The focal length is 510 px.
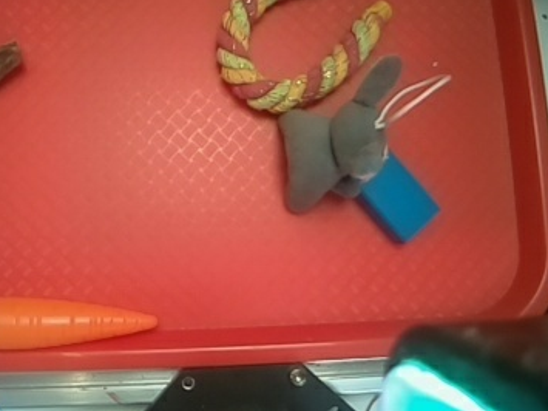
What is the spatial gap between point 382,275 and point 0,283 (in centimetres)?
21.8

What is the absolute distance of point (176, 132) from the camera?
0.959 feet

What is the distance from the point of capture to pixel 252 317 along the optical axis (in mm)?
286

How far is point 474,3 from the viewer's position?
332mm

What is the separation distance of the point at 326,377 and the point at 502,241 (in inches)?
5.20

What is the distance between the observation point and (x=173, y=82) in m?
0.295

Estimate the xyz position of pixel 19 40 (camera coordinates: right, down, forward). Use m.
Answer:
(-0.150, -0.099, 0.285)

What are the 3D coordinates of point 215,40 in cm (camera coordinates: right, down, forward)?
(-3.4, -9.8, 30.3)

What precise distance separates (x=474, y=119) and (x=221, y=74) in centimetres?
15.5

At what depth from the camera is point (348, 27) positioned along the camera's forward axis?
0.316 metres

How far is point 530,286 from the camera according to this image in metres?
0.307

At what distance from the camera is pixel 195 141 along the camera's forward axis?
0.293 metres

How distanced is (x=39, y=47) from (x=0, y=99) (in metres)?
0.039

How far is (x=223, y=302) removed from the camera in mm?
284

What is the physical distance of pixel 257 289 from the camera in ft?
0.945

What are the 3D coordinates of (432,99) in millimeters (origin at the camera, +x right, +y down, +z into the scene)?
(95, -63, 319)

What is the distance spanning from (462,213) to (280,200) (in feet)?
0.355

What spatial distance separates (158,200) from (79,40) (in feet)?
0.349
